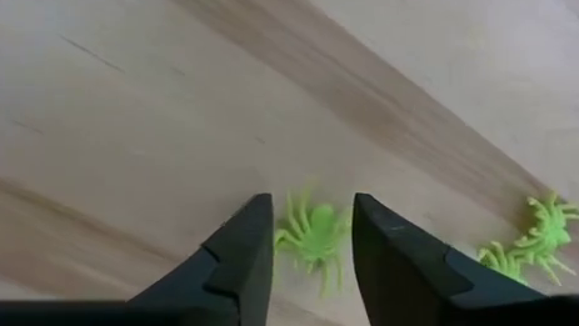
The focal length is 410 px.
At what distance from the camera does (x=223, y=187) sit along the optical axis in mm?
108

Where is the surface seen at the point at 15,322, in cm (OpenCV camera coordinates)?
(-2.2, 1.3, 3.3)

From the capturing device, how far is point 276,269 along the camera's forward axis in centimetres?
11.8

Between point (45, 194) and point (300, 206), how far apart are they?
0.07 metres

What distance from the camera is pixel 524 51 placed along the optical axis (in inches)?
4.61

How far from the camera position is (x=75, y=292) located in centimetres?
10.7

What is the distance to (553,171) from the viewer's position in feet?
0.43

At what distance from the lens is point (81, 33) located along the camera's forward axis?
92 mm

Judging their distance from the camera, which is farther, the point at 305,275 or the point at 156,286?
the point at 305,275

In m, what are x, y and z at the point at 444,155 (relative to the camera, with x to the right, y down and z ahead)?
(0.046, -0.002, 0.120)

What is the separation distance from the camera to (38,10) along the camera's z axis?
0.09 m

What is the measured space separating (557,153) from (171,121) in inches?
4.64

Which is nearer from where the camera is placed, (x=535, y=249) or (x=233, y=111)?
(x=233, y=111)

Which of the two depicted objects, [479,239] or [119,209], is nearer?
[119,209]

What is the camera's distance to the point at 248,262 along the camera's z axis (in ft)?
0.23

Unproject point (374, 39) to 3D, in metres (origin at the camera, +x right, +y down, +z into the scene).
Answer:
(0.022, -0.033, 0.107)

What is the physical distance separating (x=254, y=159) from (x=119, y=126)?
35 millimetres

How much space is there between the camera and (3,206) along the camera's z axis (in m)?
0.10

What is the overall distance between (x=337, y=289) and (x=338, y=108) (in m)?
0.06

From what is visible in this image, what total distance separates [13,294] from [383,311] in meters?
0.09

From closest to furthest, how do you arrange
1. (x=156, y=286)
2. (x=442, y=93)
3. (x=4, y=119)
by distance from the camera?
(x=156, y=286), (x=4, y=119), (x=442, y=93)

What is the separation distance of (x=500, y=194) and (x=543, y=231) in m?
0.02

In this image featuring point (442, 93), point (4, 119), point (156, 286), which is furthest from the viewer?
point (442, 93)
